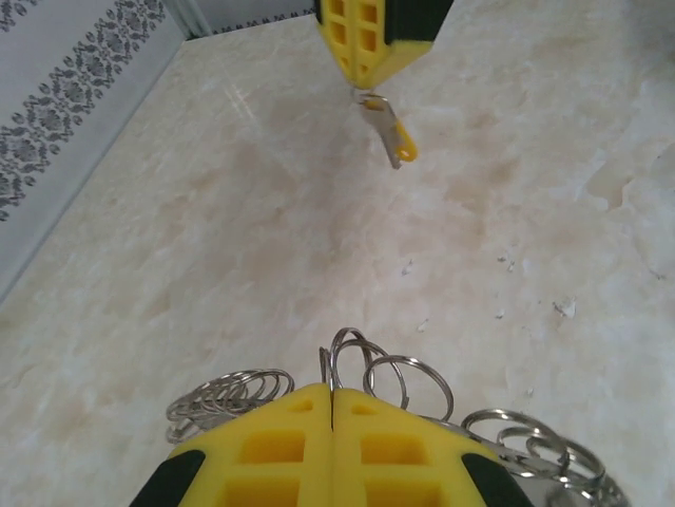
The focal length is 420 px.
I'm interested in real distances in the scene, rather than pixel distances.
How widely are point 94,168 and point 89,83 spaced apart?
0.13 meters

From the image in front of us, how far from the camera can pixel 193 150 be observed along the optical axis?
540 millimetres

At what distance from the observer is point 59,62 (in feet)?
1.94

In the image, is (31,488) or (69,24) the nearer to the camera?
(31,488)

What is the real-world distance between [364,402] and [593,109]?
388 mm

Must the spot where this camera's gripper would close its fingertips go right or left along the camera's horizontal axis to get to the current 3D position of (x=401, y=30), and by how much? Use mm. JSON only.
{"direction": "right", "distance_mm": 30}

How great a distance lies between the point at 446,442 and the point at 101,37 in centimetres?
78.5

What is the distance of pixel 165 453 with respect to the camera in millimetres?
321

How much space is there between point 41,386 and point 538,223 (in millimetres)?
480

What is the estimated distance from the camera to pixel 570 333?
0.27m

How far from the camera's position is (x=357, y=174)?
1.356ft

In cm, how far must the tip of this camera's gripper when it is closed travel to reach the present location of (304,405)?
1.4

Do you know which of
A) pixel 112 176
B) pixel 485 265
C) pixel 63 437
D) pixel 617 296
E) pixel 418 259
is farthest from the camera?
pixel 112 176

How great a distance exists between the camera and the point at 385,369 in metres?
0.30

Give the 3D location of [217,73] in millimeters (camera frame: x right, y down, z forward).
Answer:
(-174, -283, 636)

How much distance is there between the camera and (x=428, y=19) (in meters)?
0.19

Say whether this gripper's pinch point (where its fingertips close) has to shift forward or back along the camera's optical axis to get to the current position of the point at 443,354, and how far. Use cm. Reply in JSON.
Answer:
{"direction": "forward", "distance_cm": 19.6}

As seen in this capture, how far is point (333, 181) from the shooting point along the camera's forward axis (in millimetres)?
420

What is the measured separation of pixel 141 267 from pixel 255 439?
0.42 m

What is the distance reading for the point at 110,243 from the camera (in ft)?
1.61

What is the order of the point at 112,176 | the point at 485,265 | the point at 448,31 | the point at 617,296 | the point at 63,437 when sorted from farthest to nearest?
the point at 112,176 > the point at 448,31 > the point at 63,437 > the point at 485,265 > the point at 617,296

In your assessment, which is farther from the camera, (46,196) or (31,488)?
(46,196)

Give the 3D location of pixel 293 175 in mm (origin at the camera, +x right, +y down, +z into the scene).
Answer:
(-39, -87, 446)

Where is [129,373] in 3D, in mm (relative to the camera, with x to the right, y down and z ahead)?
(-184, 106, 376)

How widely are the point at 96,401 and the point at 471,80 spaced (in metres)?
0.48

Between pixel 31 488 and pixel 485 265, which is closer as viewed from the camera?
pixel 485 265

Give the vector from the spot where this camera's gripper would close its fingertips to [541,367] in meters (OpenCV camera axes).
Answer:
(0.134, 0.036, 0.170)
